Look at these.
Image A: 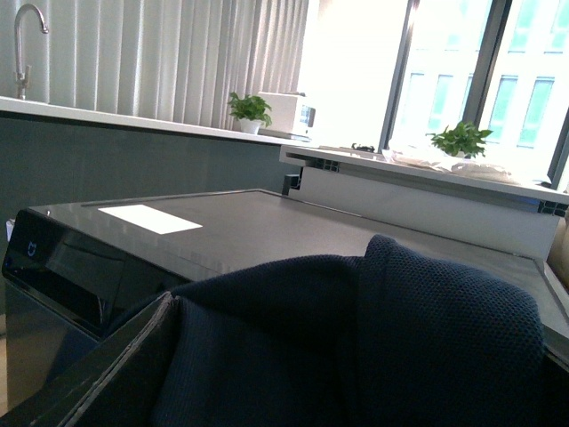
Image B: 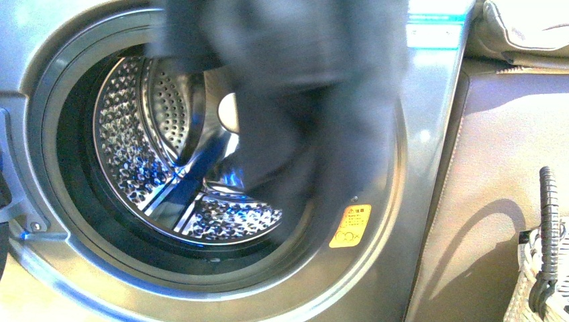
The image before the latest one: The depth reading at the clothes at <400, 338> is 7.7 centimeters.
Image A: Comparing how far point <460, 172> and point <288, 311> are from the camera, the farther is point <460, 172>.
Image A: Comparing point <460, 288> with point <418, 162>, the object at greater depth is point <418, 162>.
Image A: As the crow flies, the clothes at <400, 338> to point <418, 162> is 75.5 centimeters.
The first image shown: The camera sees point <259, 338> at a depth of 9.7 centimeters.
